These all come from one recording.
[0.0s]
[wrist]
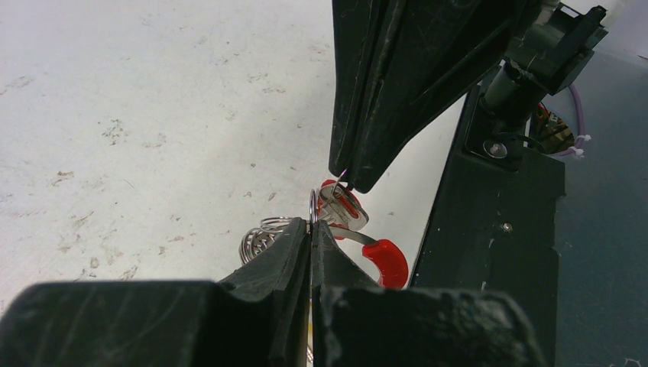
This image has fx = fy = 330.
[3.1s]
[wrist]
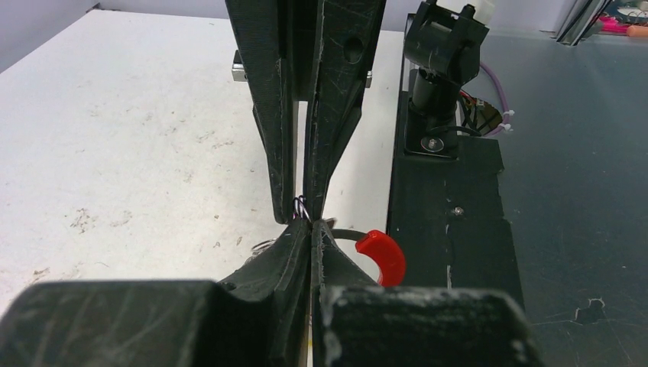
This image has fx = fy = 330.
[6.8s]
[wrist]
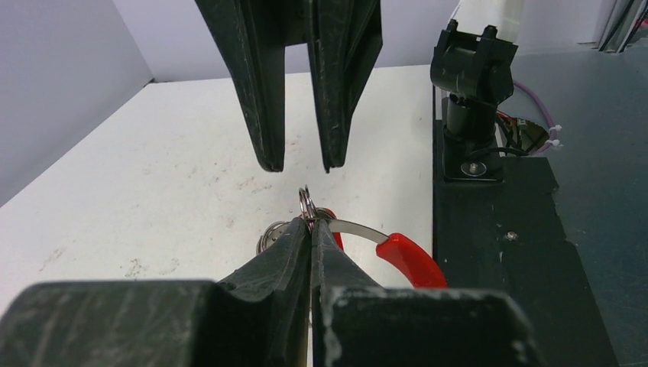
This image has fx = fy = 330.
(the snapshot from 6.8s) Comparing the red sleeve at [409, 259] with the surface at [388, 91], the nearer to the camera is the red sleeve at [409, 259].
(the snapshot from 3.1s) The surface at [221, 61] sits 595 millimeters from the camera.
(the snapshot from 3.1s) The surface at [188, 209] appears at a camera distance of 392 millimeters.
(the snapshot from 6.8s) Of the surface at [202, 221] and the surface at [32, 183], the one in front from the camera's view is the surface at [202, 221].
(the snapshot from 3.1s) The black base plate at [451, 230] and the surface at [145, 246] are 339 millimeters apart.
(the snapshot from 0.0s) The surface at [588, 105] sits 484 millimeters from the camera.
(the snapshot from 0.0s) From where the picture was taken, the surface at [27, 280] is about 271 millimeters away.
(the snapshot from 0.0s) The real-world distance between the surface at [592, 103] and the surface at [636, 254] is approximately 248 millimeters.
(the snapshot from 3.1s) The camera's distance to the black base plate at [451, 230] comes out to 367 millimeters.
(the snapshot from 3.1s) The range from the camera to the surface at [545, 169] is 421 millimeters.
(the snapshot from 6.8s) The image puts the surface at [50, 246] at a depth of 465 millimeters.
